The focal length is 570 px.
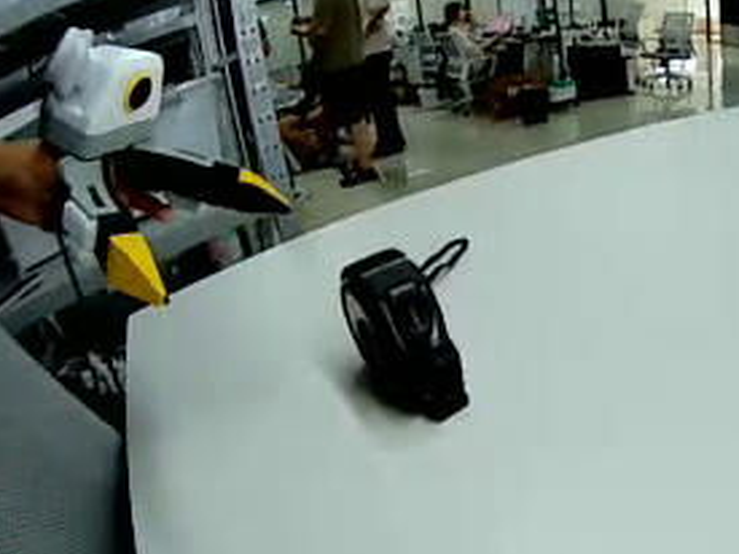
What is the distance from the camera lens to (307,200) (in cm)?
370.2

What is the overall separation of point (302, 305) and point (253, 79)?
2.264 feet

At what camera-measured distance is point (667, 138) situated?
78.8 centimetres

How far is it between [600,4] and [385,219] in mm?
5590

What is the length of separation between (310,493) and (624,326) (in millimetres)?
238

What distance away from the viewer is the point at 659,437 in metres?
0.263

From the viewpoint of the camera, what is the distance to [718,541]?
0.637ft

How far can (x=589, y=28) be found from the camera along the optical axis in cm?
489.9

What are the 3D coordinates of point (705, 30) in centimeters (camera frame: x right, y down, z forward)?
(323.4, -269.4, 475.3)

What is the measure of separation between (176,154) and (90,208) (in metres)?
0.106

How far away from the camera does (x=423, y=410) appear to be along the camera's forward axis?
1.111ft

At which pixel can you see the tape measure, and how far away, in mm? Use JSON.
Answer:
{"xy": [401, 326], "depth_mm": 327}

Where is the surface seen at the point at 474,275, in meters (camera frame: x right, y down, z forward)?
(0.091, -0.001, 0.492)

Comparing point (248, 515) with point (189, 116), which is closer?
point (248, 515)

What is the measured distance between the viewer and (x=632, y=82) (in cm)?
482.2

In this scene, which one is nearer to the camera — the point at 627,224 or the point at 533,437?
the point at 533,437

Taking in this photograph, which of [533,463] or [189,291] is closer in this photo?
[533,463]

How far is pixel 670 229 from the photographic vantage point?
19.07 inches
